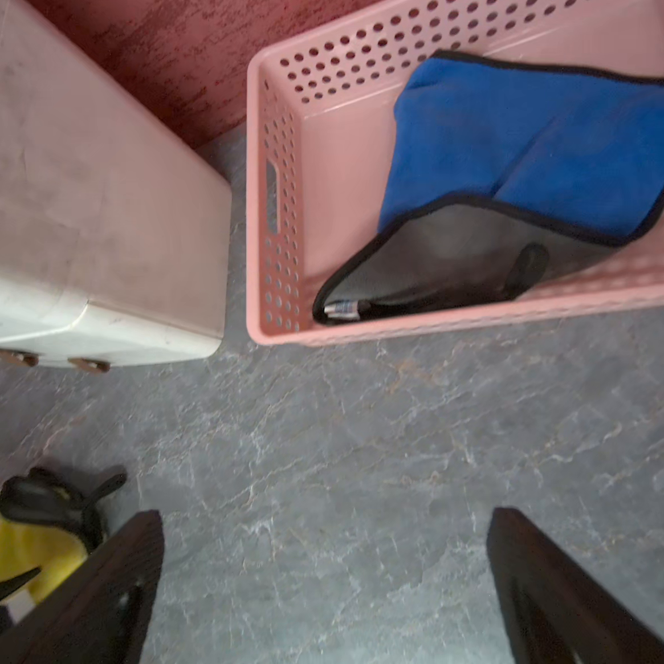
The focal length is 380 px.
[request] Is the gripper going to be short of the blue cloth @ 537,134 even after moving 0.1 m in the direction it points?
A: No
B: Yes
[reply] B
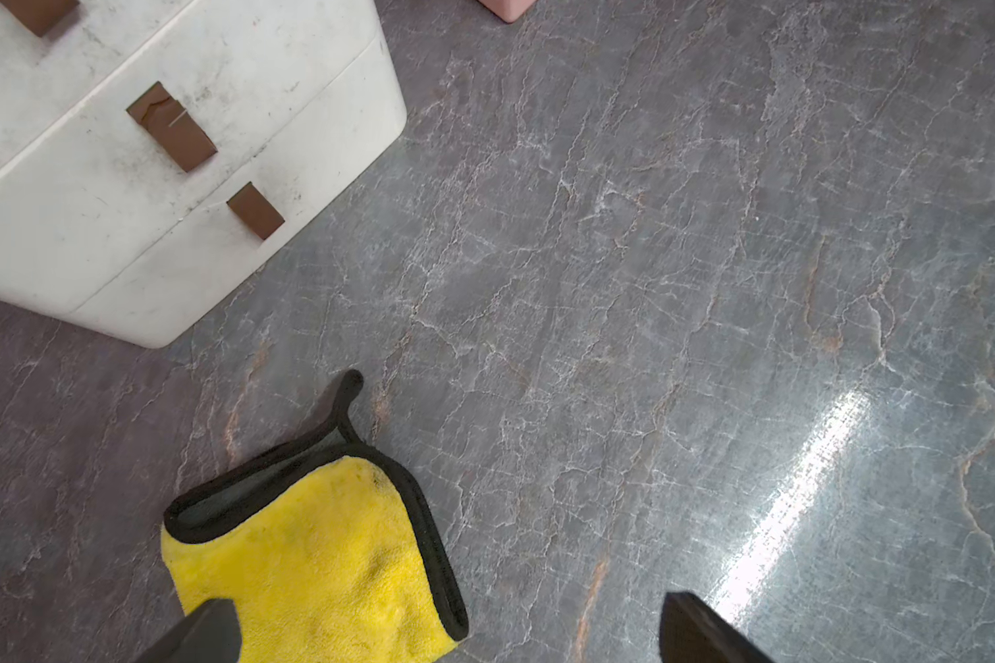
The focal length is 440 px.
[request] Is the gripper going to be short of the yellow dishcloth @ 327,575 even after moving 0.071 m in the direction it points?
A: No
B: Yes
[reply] B
